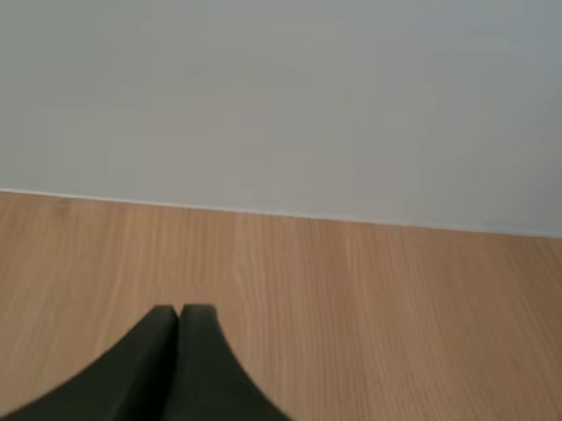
the surface at (213, 229) vs the surface at (557, 21) nearer:
The surface at (557, 21)
the surface at (434, 171) z-depth:
396 mm
measured distance the surface at (557, 21) to the surface at (434, 171):
124 mm
the surface at (420, 393) camera depth:
328 mm
distance camera to the surface at (527, 71):
341 mm
